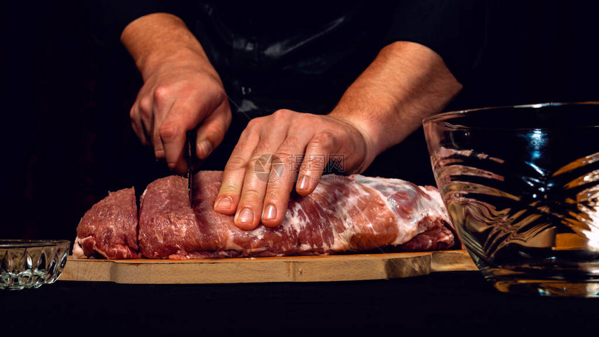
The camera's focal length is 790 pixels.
**Question:** Need depth of the wooden cutting board from the camera.
1: 71.6 centimetres
2: 121.8 centimetres
**Answer:** 1

**Question:** how far is the knife at (x=191, y=163) from the wooden cutting board at (x=271, y=269) in real life
1: 11.3 centimetres
2: 16.5 centimetres
3: 24.3 centimetres
**Answer:** 2

